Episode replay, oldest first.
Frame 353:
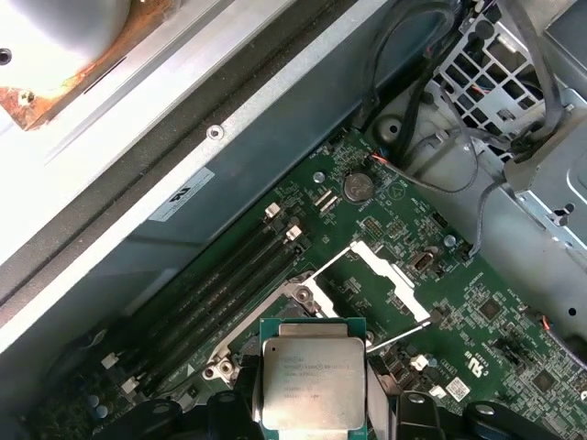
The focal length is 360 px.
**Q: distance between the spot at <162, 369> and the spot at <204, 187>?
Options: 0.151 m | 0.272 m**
0.151 m

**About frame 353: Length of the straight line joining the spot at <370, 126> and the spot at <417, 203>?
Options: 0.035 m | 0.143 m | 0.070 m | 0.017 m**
0.070 m

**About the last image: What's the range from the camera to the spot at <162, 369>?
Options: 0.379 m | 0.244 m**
0.244 m

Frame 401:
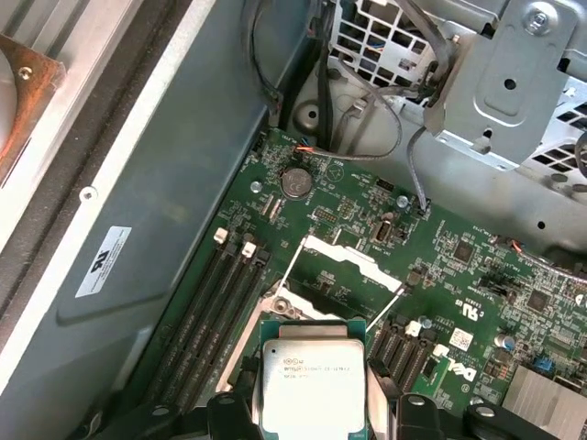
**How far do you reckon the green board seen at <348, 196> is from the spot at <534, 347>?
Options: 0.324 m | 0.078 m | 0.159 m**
0.159 m

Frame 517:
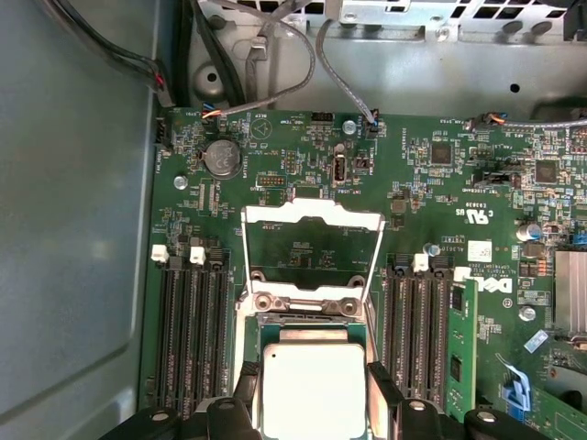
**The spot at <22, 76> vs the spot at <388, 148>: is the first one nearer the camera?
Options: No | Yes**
Yes

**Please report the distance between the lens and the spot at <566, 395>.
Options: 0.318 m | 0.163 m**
0.163 m

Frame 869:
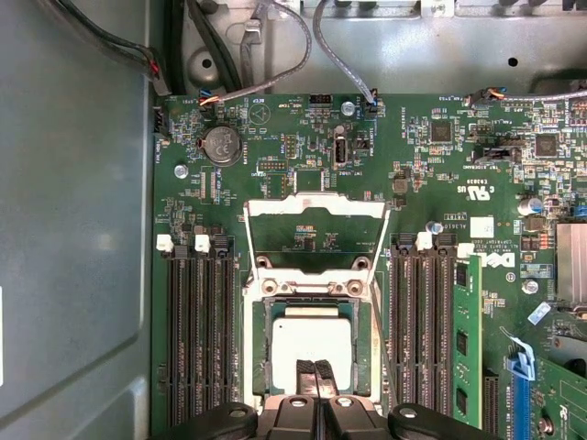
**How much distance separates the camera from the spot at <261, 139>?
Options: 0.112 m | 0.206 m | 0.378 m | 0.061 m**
0.206 m

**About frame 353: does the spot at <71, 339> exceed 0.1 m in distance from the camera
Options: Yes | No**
Yes

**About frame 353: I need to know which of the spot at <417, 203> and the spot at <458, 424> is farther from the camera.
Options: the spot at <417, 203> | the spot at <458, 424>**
the spot at <417, 203>

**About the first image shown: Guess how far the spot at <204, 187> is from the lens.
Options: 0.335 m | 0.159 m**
0.159 m

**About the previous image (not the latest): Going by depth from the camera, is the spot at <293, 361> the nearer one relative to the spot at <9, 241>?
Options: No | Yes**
No

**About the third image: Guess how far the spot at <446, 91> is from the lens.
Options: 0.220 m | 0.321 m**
0.220 m

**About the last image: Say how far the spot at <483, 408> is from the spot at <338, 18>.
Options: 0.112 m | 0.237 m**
0.237 m

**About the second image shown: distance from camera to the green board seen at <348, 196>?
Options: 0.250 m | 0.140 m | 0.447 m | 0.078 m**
0.250 m

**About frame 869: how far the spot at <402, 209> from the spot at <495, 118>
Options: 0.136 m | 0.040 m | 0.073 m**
0.073 m

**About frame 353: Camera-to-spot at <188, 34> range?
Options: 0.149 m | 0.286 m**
0.286 m

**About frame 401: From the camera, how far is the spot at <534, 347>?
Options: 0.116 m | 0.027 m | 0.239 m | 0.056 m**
0.239 m

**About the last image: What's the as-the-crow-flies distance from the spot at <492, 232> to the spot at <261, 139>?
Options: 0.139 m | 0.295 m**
0.139 m

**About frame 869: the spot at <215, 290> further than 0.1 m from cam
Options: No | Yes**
Yes

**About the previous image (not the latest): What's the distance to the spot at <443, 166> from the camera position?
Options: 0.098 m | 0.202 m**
0.202 m

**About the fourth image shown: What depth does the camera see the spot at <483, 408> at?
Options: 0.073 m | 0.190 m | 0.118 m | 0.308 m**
0.190 m

